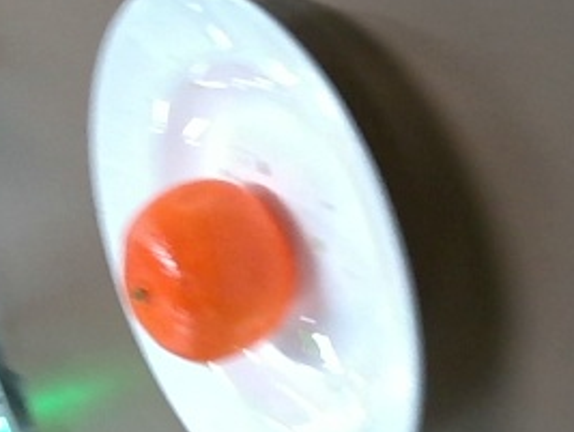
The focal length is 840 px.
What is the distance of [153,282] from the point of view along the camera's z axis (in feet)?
1.024

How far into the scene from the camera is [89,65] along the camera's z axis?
18.28 inches

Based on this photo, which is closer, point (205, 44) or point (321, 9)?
point (321, 9)

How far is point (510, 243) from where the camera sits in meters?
0.247

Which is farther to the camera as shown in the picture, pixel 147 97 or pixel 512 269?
pixel 147 97

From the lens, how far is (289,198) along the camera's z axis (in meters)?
0.321

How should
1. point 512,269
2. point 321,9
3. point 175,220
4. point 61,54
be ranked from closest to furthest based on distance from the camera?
point 512,269 < point 321,9 < point 175,220 < point 61,54

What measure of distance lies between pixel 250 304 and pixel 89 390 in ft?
1.148

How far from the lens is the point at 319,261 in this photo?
1.035 ft

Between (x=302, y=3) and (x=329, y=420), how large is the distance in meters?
0.156

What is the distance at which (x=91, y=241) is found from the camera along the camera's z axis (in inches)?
21.00

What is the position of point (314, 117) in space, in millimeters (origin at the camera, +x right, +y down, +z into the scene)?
(9, -32, 276)

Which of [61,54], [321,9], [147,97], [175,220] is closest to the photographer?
[321,9]

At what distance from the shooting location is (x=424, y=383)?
296 millimetres

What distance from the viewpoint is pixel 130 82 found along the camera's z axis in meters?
0.364

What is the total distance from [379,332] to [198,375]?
5.65 inches

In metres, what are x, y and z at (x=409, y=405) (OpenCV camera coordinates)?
(0.038, 0.059, 0.255)

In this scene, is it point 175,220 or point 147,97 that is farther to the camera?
point 147,97

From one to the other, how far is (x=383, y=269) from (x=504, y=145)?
0.054 meters

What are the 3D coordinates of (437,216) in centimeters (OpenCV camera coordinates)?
(4.9, 0.0, 26.9)

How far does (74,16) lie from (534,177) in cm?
31.4

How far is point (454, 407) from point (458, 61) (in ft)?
0.393

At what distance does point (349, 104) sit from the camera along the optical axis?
291 mm
